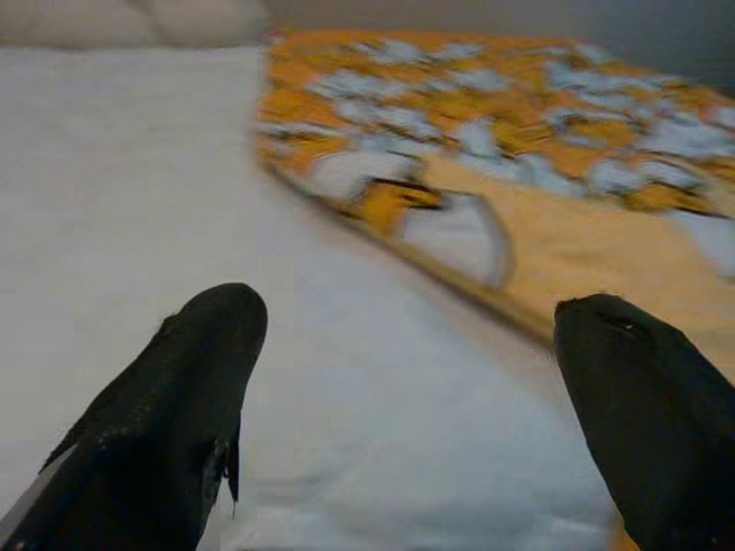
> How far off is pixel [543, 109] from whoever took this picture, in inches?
About 32.4 inches.
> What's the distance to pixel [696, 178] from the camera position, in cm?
About 58.9 centimeters.
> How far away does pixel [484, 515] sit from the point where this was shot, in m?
About 0.315 meters.
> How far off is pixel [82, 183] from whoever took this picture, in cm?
About 57.2 centimeters.
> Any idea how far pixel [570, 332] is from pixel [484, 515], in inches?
About 10.5 inches.
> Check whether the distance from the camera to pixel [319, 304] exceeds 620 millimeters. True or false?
False.
